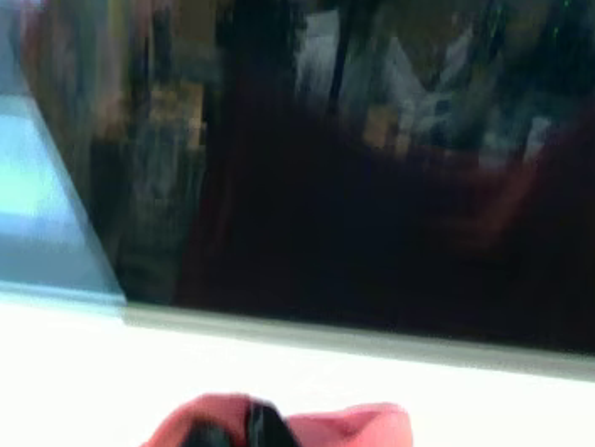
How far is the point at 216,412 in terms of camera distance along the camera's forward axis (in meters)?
0.085

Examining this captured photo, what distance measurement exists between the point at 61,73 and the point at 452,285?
30.4cm

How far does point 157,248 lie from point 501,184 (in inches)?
9.37

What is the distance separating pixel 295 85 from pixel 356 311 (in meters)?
0.174

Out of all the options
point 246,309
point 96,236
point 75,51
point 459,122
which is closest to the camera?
point 75,51

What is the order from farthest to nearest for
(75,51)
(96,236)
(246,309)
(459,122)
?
1. (246,309)
2. (96,236)
3. (459,122)
4. (75,51)

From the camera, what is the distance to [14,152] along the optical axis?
1.161 feet

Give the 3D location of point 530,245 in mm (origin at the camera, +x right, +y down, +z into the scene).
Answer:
(158, 15, 393)

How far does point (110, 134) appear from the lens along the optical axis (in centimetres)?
35.1

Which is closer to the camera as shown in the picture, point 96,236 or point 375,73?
point 375,73

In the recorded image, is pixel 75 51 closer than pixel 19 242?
Yes

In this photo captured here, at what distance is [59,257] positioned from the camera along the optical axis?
39.0cm

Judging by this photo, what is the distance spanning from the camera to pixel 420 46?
334 millimetres

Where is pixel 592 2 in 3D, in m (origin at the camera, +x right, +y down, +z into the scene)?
(0.164, -0.124, 0.326)

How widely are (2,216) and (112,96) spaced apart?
126 millimetres

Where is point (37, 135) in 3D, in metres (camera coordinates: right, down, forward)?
(-0.174, -0.059, 0.350)

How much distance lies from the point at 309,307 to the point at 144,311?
4.98 inches

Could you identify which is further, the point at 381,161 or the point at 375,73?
the point at 381,161

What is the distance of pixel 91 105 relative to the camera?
1.122 feet

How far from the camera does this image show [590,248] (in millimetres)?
394

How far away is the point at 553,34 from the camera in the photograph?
13.11 inches

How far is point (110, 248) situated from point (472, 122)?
0.853ft

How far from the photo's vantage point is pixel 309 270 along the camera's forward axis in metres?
0.400
